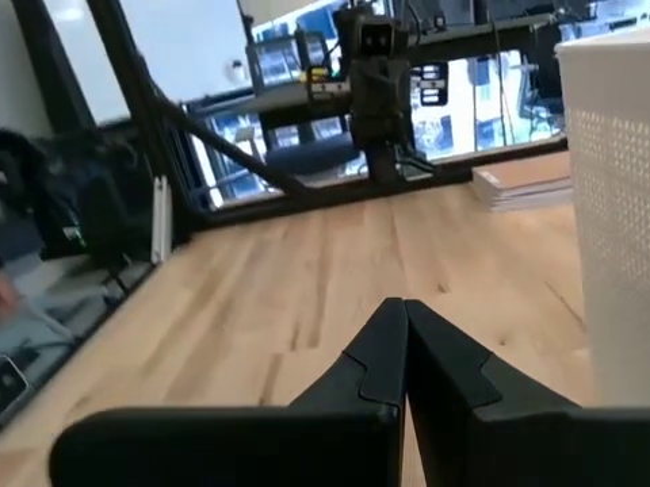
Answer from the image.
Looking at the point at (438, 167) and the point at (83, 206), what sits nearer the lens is the point at (438, 167).
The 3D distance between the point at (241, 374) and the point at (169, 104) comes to 509 millimetres.
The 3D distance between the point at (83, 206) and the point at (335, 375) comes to 929 millimetres.
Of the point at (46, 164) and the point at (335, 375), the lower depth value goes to the point at (335, 375).
